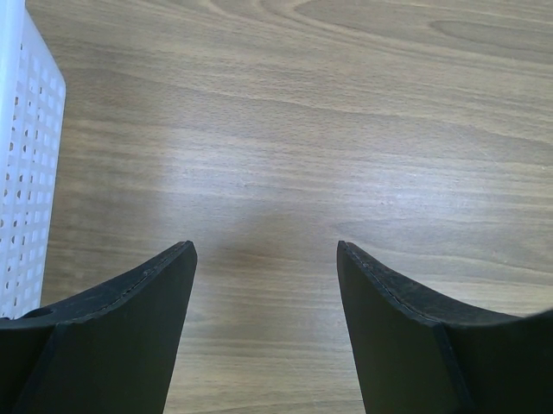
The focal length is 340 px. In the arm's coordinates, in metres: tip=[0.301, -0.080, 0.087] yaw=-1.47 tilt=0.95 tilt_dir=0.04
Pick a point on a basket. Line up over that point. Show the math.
Basket: at (31, 79)
Spot straight below the gripper: (261, 243)
Offset right in the image ≈ -0.107 m
Offset up in the image ≈ 0.078 m
Image right, in the arm's axes = (cos(yaw), sin(yaw)) = (cos(-1.47), sin(-1.47)) = (0.101, -0.995)
Image up, in the arm's axes = (-sin(yaw), cos(yaw)) = (0.995, 0.101)
Move = offset right × image right + offset up × image up = -0.107 × (0.101, -0.995) + 0.078 × (0.995, 0.101) = (0.067, 0.114) m
New position = tip + move = (0.301, -0.080) + (0.067, 0.114) = (0.368, 0.034) m
Length of the move = √(0.067² + 0.114²) = 0.132 m
Lined up before the move (within 0.02 m)? 0.132 ≥ 0.02, so no
